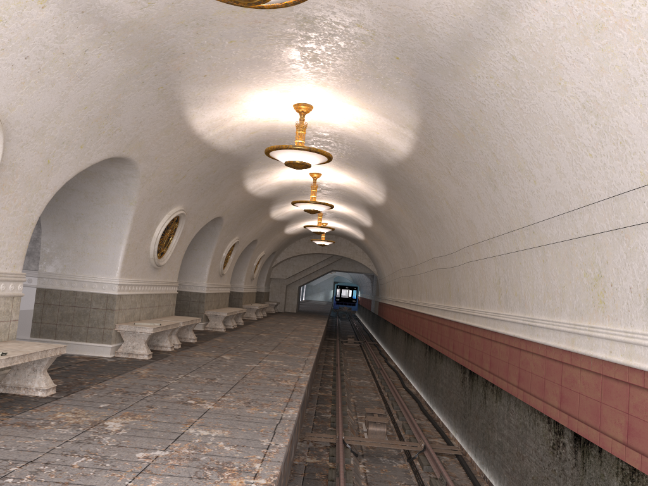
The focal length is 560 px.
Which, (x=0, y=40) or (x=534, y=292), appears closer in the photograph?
(x=0, y=40)

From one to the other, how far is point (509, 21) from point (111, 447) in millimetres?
4352

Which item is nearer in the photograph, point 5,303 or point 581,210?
point 581,210

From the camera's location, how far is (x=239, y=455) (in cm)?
433

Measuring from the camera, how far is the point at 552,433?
556 cm

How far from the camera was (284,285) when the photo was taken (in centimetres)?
2896

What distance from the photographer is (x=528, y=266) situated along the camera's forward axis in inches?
243

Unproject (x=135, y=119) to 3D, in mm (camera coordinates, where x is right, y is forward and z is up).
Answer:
(-2303, 6864, 1505)

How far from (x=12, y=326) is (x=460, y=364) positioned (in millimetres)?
6933

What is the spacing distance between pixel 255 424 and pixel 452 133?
3935 millimetres

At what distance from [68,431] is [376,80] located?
4893 millimetres

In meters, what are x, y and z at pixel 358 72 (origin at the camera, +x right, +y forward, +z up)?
(0.41, 6.66, 2.02)

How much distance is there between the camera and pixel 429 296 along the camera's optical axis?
506 inches

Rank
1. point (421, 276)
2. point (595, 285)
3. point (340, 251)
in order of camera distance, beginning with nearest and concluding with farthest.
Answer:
point (595, 285) → point (421, 276) → point (340, 251)

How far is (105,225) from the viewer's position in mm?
8804

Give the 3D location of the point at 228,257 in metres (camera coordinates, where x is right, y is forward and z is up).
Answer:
(-2.85, 16.79, -0.43)

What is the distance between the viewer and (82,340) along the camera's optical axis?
8.77 meters

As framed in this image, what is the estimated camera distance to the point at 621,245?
413cm

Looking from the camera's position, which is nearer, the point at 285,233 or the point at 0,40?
the point at 0,40

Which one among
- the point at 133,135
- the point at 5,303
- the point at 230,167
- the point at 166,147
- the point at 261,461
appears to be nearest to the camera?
the point at 261,461

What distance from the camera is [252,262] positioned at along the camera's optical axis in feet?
70.0

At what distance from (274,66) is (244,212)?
834 cm

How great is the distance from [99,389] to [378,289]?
76.0 feet
